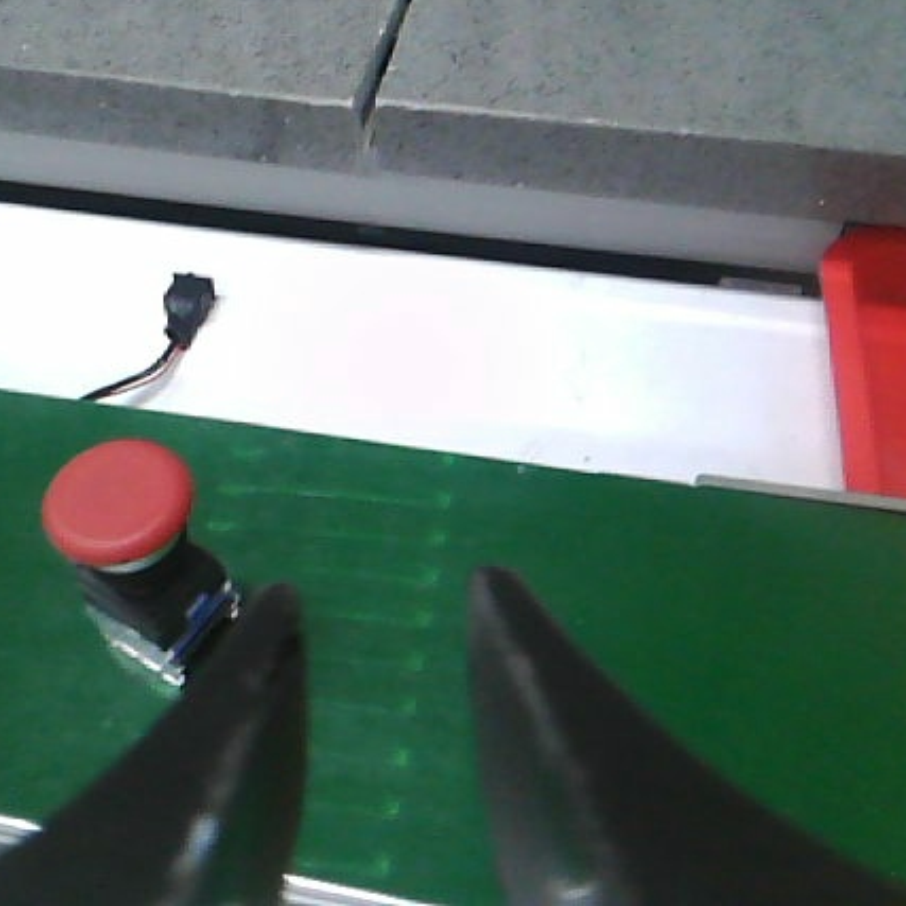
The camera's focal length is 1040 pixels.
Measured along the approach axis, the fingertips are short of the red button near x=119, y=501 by 13.4 cm.
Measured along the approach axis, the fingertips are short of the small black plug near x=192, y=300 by 37.8 cm.
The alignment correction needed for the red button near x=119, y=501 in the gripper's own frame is 6.7 cm to the left and 5.1 cm down.
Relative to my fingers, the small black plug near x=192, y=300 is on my left.
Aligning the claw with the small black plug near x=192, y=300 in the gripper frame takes 9.3 cm to the left and 7.1 cm down.
